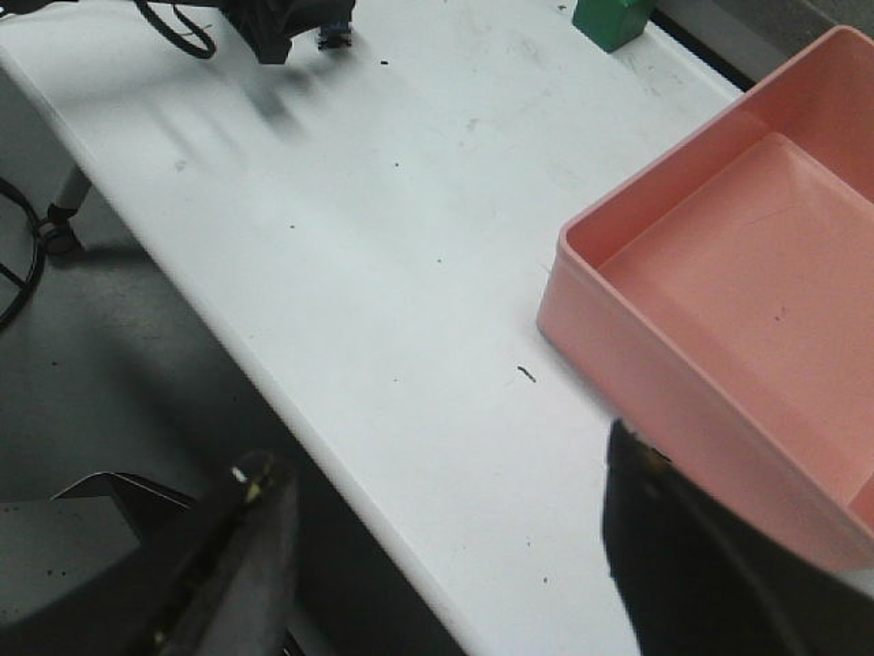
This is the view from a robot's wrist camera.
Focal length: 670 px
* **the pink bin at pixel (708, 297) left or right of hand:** Right.
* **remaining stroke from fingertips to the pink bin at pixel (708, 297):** 35.7 cm.
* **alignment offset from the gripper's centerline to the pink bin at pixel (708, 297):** Right by 19.0 cm; down by 8.8 cm.
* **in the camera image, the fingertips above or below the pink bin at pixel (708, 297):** Below.
